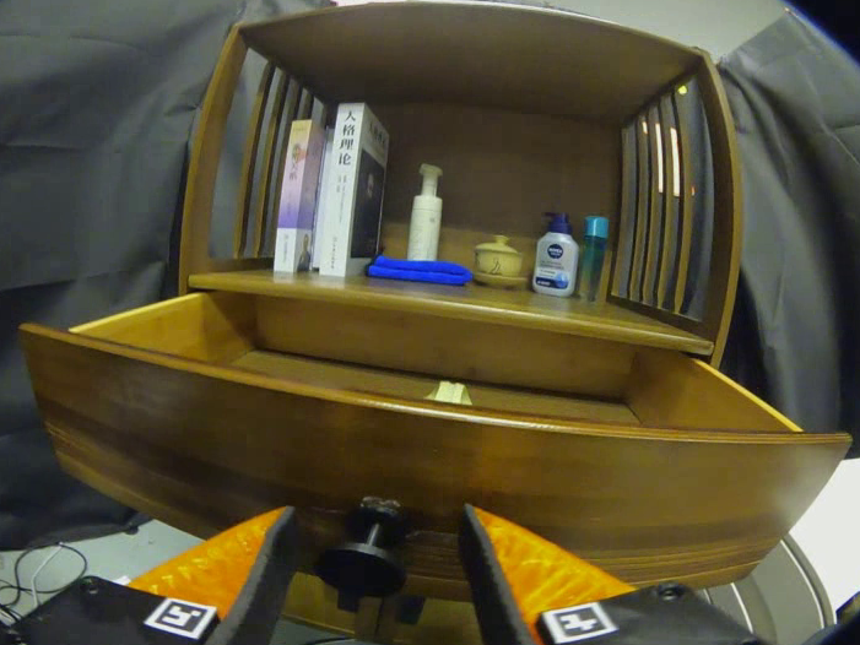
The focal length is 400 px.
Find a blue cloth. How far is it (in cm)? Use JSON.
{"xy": [414, 270], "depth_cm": 51.2}
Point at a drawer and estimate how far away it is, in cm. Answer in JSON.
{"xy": [233, 405], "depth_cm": 15.3}
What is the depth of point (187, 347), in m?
0.376
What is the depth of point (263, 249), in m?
0.525
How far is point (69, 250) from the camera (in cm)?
65.0
